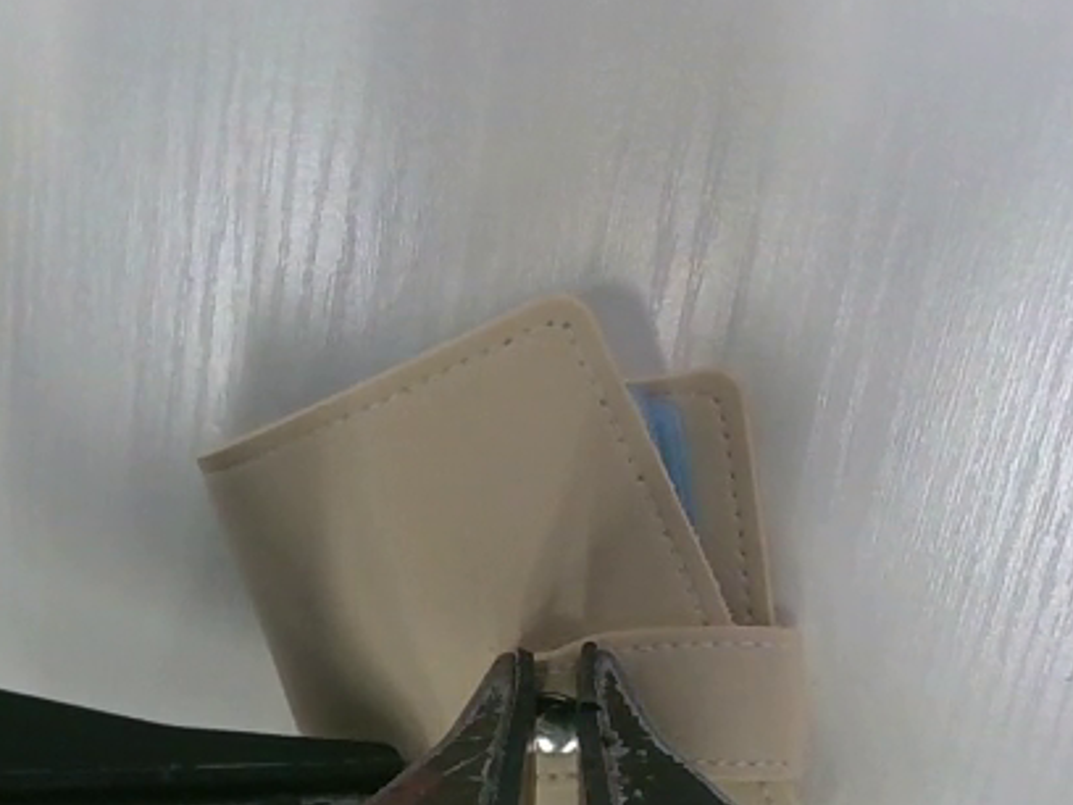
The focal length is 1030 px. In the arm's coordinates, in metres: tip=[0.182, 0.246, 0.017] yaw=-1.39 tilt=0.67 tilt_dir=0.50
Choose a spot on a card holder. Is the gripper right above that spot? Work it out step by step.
Card holder: at (472, 506)
Where the gripper would land: (586, 639)
Offset right in the picture ≈ -0.014 m
Offset up in the picture ≈ 0.024 m
Picture right, in the arm's axes = (cos(yaw), sin(yaw)) = (cos(-1.39), sin(-1.39)) = (0.180, -0.984)
Picture up, in the arm's axes = (-sin(yaw), cos(yaw)) = (0.984, 0.180)
Move = offset right * picture right + offset up * picture up = -0.014 * (0.180, -0.984) + 0.024 * (0.984, 0.180) = (0.021, 0.018) m
Target = tip + move = (0.182, 0.246) + (0.021, 0.018) = (0.203, 0.264) m
Distance to move = sqrt(0.021^2 + 0.018^2) = 0.028 m
Lined up (within 0.02 m)? 0.028 >= 0.02, so no
